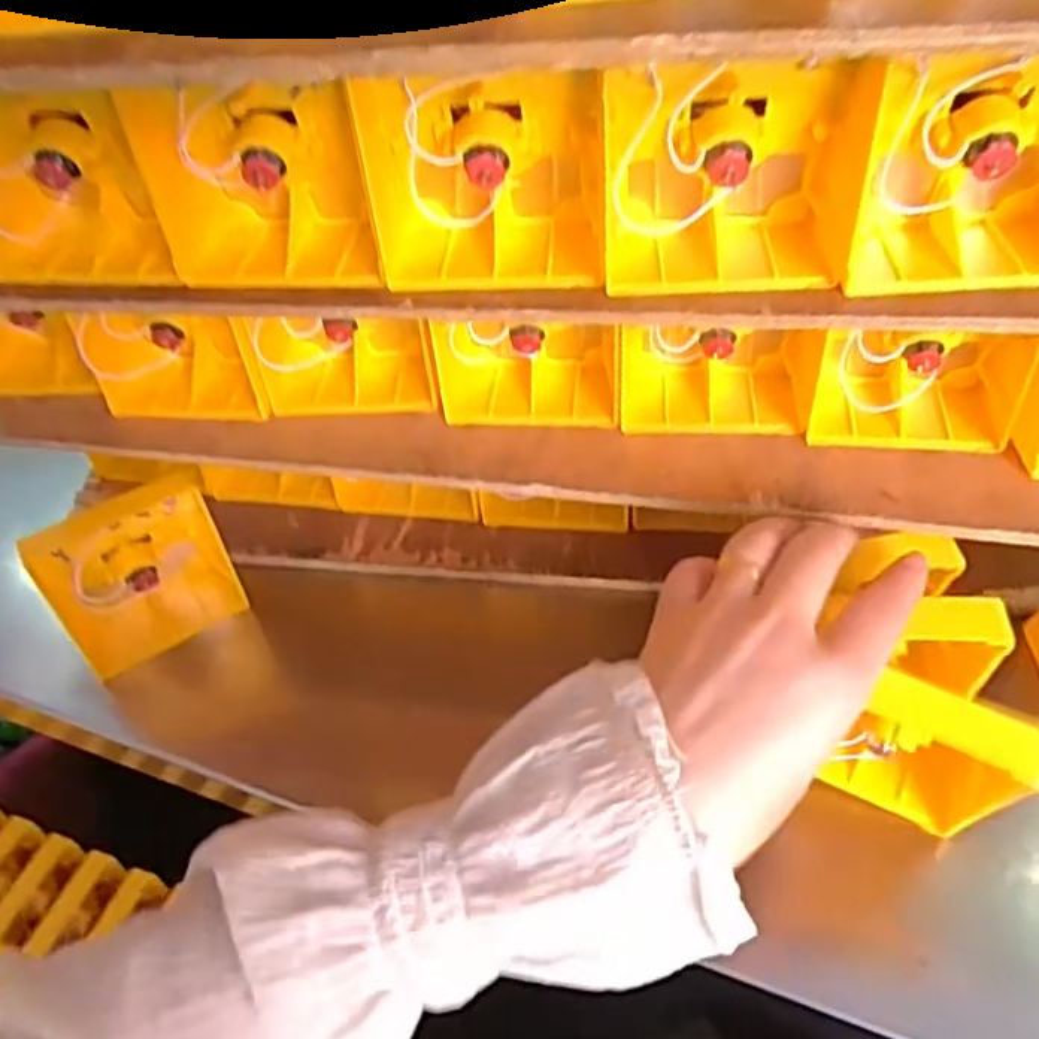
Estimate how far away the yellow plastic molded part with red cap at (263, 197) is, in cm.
33.5
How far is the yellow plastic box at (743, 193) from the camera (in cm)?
31.0
